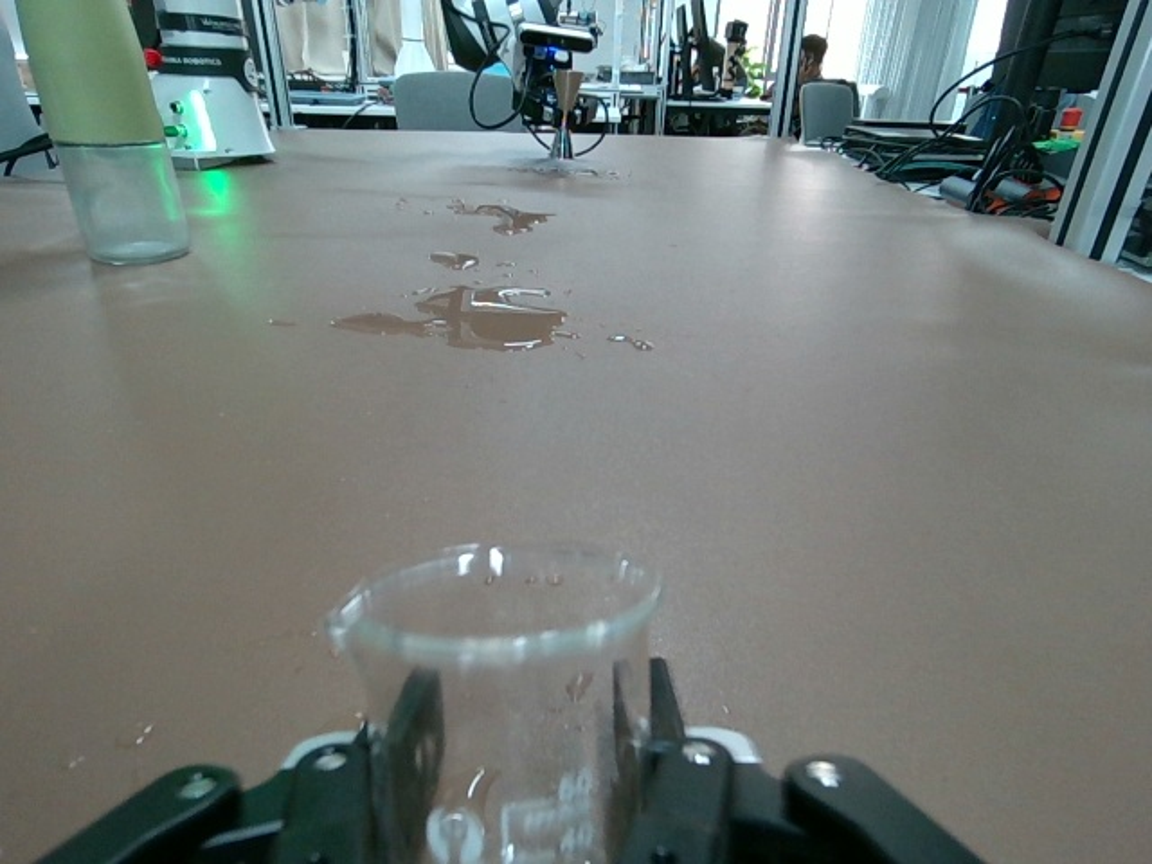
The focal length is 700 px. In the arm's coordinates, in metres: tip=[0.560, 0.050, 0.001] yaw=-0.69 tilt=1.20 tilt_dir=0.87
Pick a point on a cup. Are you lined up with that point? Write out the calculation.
Cup: pixel (497, 657)
Going straight down, the gripper lands at: (534, 728)
Offset right in the image: about -0.006 m
Offset up in the image: about -0.023 m (measured in the arm's xy plane; from this camera angle, the point appears above the landing spot)
Image right, in the arm's axes = (cos(yaw), sin(yaw)) = (cos(-0.69), sin(-0.69)) = (0.771, -0.637)
Image up, in the arm's axes = (-sin(yaw), cos(yaw)) = (0.637, 0.771)
Move = offset right * image right + offset up * image up = -0.006 * (0.771, -0.637) + (-0.023) * (0.637, 0.771) = (-0.019, -0.014) m
New position = tip + move = (0.560, 0.050) + (-0.019, -0.014) = (0.541, 0.036) m
Length of the move = sqrt((-0.019)^2 + (-0.014)^2) = 0.024 m
Lined up (within 0.02 m)? 0.024 >= 0.02, so no
